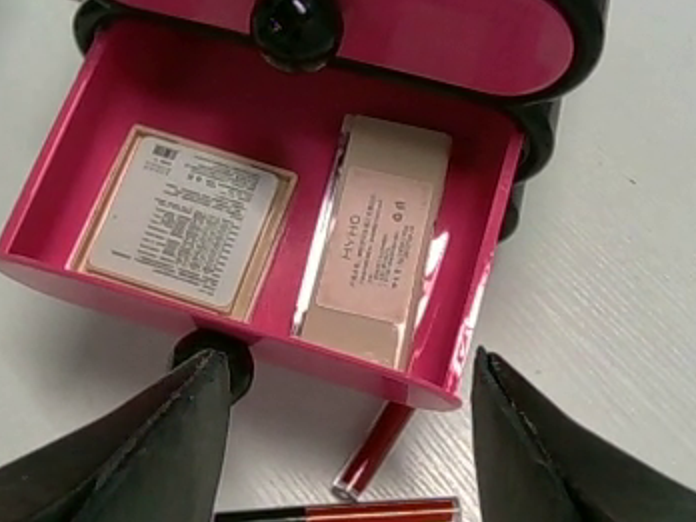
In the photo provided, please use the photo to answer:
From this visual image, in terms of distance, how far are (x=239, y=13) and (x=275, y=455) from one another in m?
0.185

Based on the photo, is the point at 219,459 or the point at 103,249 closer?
the point at 219,459

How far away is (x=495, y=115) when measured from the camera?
0.305 meters

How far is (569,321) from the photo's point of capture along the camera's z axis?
380 mm

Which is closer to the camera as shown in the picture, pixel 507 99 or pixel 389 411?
pixel 507 99

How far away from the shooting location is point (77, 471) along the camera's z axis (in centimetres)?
8.9

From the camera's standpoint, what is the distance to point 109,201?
31.1cm

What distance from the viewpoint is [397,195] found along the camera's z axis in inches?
12.44

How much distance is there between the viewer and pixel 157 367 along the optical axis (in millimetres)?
362

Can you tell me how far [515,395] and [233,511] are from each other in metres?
0.236

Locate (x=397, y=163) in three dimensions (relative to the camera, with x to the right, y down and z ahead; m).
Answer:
(0.020, -0.040, 0.321)

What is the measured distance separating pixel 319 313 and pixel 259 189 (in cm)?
5.6

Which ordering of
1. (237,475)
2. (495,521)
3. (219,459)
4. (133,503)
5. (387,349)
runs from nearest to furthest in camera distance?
(133,503)
(495,521)
(219,459)
(387,349)
(237,475)

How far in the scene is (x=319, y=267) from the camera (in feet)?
1.008

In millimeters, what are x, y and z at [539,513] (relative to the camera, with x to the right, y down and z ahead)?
(22, 29, 88)

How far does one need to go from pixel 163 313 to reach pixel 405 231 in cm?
9.8

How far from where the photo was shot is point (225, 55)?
33.5cm

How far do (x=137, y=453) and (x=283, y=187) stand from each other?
22.8 cm

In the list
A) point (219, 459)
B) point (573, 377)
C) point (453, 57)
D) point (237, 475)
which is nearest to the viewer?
point (219, 459)

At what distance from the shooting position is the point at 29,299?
374 millimetres

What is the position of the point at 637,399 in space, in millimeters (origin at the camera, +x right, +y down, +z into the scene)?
(137, 65, 363)

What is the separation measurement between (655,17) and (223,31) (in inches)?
11.82
